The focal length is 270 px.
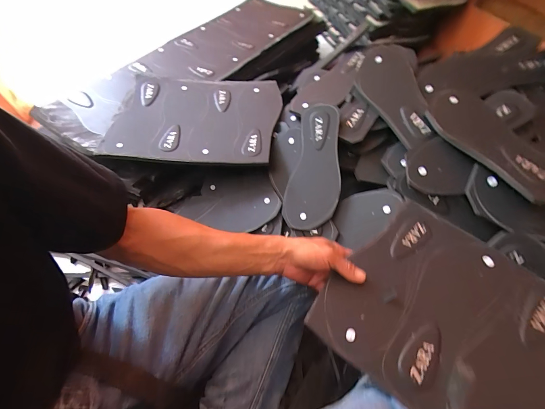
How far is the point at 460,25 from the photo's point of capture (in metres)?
0.832

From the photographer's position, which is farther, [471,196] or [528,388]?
[471,196]

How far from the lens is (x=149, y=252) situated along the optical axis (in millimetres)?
341

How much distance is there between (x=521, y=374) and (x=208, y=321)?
1.272 feet

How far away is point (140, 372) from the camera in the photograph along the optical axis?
32.8 cm

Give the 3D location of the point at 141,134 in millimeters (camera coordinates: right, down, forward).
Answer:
(-277, -147, 569)

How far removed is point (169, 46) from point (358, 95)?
1.875 ft

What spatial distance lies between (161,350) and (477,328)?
1.324 ft

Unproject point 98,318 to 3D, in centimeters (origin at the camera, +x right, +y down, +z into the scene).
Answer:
(-24.1, 15.9, 37.4)

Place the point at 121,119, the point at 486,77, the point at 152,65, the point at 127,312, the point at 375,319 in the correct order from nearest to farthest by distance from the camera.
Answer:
the point at 375,319
the point at 127,312
the point at 486,77
the point at 121,119
the point at 152,65

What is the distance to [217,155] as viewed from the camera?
541mm

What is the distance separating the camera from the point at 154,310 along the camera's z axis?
1.246ft

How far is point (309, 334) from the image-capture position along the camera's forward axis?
1.488 ft

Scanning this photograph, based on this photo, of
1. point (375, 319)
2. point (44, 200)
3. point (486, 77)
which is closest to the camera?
point (44, 200)

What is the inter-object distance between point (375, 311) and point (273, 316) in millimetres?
152

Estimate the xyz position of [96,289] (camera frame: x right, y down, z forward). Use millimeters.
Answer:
(-355, 171, 544)

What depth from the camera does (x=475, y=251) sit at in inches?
15.29

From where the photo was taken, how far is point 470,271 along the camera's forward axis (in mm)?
372

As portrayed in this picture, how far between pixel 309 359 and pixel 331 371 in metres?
0.039

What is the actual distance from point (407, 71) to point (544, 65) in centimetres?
21.9

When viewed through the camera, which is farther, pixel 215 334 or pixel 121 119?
pixel 121 119

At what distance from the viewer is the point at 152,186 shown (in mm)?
609
